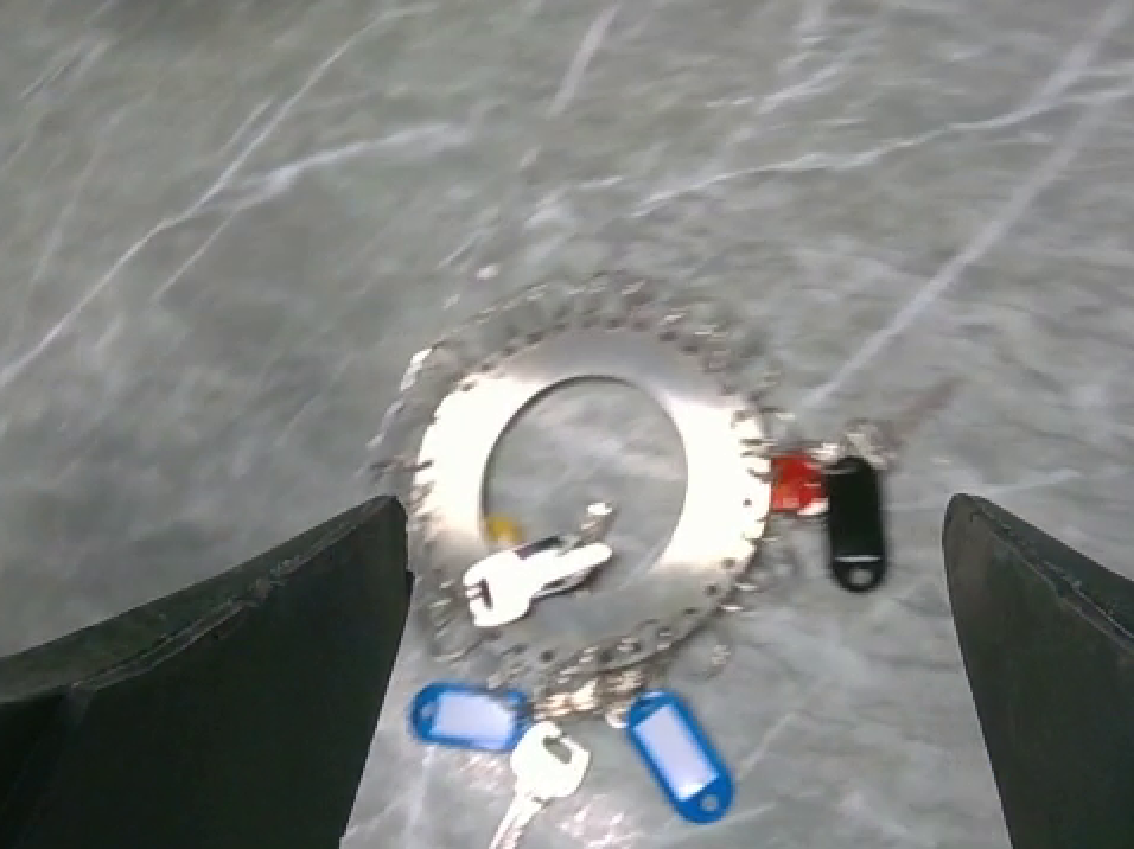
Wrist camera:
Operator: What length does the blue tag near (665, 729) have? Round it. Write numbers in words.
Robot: Five centimetres.
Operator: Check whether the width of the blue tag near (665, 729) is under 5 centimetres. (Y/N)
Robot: Y.
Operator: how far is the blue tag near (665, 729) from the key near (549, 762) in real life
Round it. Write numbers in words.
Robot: Four centimetres.
